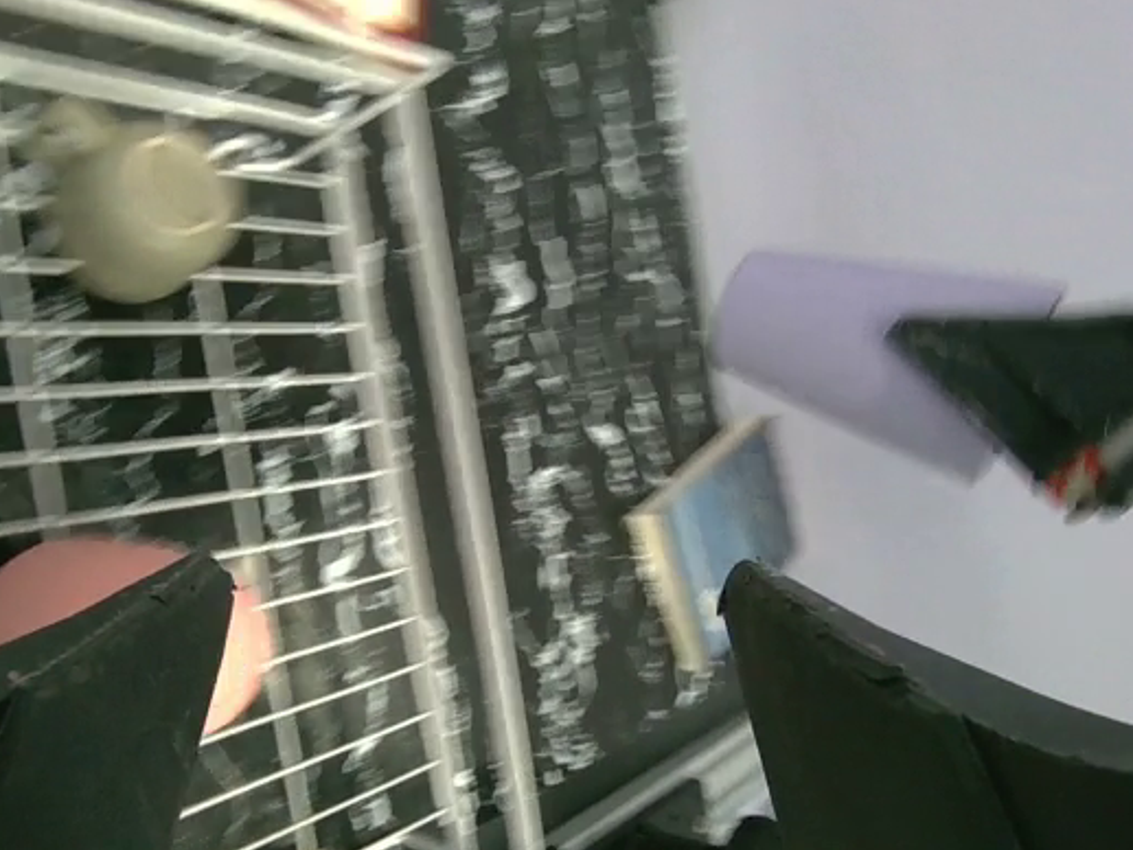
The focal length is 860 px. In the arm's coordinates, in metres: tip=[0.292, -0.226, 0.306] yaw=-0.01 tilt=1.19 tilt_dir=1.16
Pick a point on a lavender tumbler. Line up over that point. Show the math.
Lavender tumbler: at (803, 323)
Going straight down, the gripper lands at: (76, 580)
Offset right in the picture ~ 0.241 m
Offset up in the picture ~ 0.115 m
Picture right, in the arm's axes = (cos(yaw), sin(yaw)) = (cos(-0.01), sin(-0.01)) = (1.000, -0.010)
Picture up, in the arm's axes = (-sin(yaw), cos(yaw)) = (0.010, 1.000)
Move = offset right * picture right + offset up * picture up = 0.241 * (1.000, -0.010) + 0.115 * (0.010, 1.000) = (0.242, 0.113) m
Target = tip + move = (0.292, -0.226) + (0.242, 0.113) = (0.534, -0.113) m
Length of the move = sqrt(0.242**2 + 0.113**2) = 0.267 m
Lined up before the move (within 0.02 m)? 0.267 >= 0.02, so no
